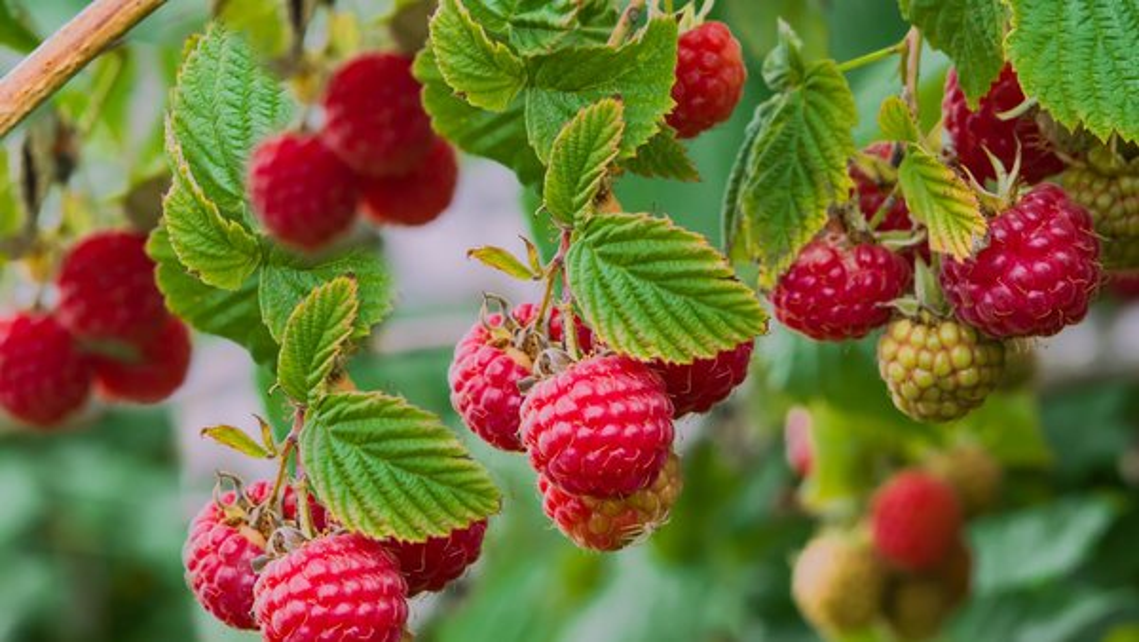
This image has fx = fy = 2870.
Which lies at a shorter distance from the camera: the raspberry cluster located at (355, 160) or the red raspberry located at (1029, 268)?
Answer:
The red raspberry
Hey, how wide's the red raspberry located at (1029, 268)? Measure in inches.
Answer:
Around 0.8 inches
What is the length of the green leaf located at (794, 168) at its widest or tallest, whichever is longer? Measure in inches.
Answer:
Around 1.2 inches
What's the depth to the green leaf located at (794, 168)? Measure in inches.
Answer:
Around 15.4 inches
